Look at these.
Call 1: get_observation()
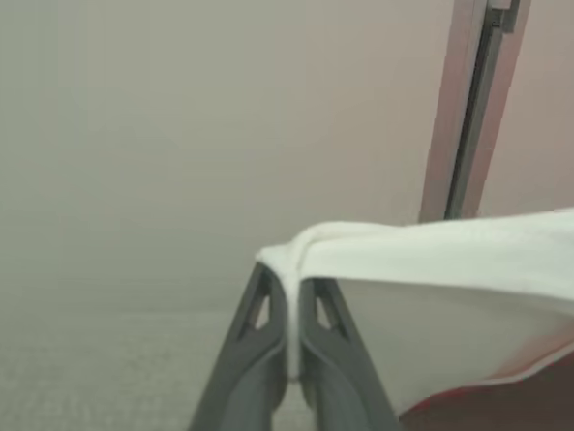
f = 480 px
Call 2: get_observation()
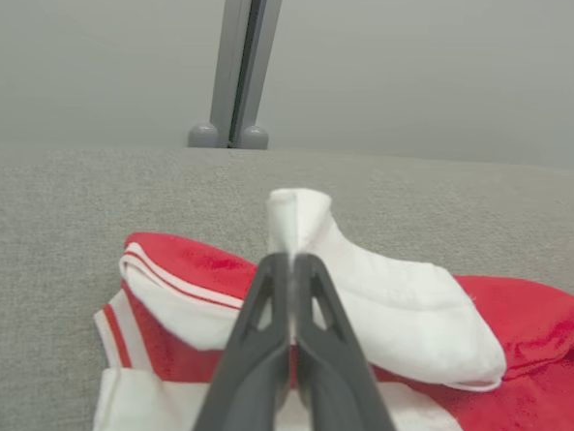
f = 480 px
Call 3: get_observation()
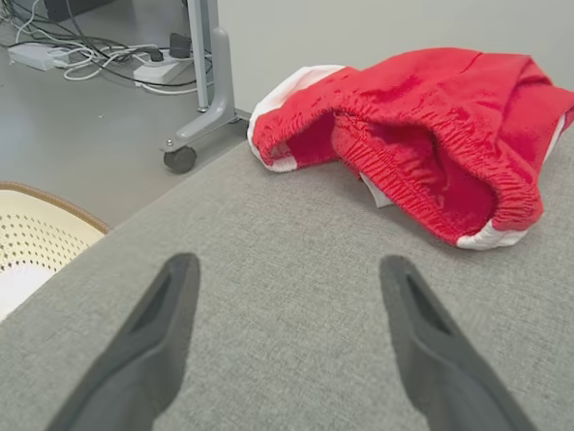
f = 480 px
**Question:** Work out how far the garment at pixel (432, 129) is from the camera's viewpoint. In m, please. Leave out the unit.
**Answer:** 0.243

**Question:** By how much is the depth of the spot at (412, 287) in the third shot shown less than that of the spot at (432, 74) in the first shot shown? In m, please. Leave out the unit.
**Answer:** 0.334

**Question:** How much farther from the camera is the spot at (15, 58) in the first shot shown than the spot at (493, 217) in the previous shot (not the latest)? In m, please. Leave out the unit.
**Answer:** 0.082

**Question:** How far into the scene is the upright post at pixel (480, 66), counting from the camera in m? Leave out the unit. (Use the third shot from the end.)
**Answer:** 0.423

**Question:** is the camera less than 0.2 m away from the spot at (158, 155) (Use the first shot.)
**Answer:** No.

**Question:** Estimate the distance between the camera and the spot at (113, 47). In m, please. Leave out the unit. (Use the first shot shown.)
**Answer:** 0.425

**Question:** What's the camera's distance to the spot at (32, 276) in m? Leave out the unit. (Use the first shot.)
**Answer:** 0.538

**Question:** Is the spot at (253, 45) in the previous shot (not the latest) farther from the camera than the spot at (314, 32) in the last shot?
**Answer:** No.

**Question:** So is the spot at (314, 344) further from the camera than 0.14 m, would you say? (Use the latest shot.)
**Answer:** Yes.

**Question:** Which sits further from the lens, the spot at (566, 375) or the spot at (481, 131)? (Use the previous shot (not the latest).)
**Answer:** spot at (481, 131)

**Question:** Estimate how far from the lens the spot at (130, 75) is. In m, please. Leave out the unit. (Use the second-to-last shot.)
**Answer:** 0.569

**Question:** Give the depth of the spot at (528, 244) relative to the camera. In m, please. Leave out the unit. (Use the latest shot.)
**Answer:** 0.239

